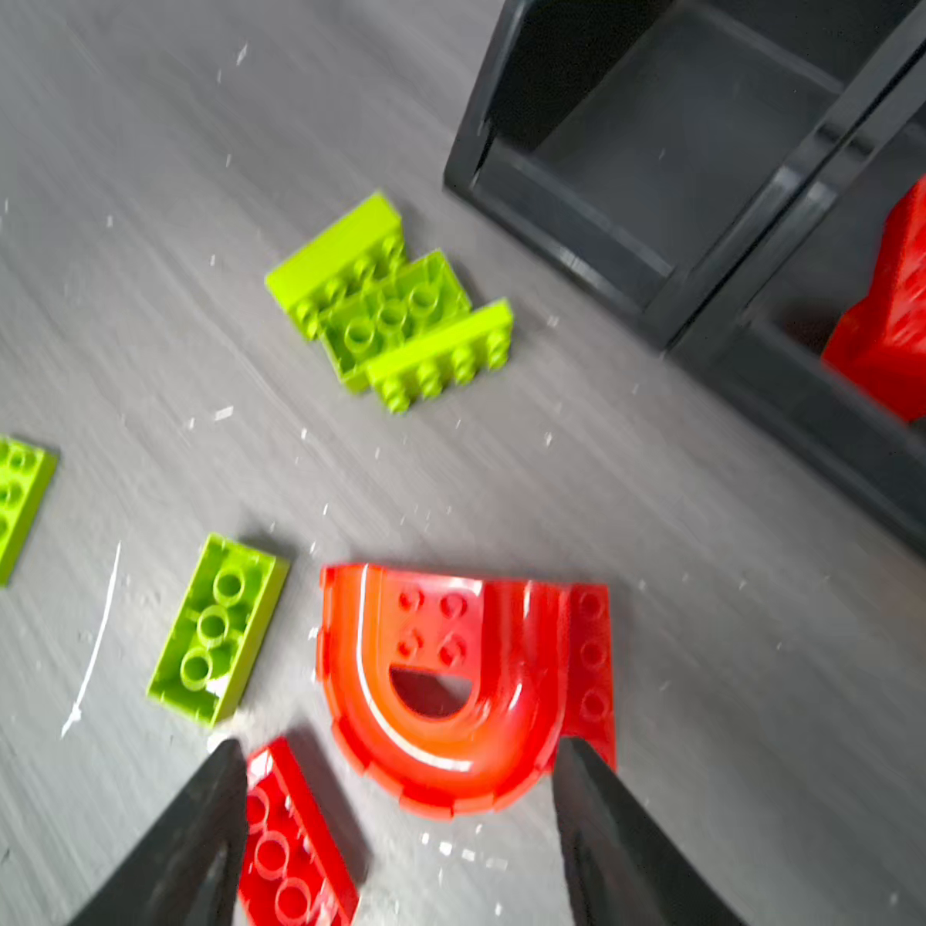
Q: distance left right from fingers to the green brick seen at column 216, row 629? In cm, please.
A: Left by 8 centimetres
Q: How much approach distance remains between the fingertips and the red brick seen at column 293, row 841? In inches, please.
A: Roughly 2 inches
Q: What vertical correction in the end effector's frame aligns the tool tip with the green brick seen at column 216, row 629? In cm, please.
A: Down by 7 centimetres
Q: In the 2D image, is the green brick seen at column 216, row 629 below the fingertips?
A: No
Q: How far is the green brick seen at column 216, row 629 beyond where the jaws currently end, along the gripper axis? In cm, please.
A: Roughly 10 centimetres
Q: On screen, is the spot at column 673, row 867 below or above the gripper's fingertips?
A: Below
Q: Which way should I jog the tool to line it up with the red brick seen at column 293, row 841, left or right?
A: Left
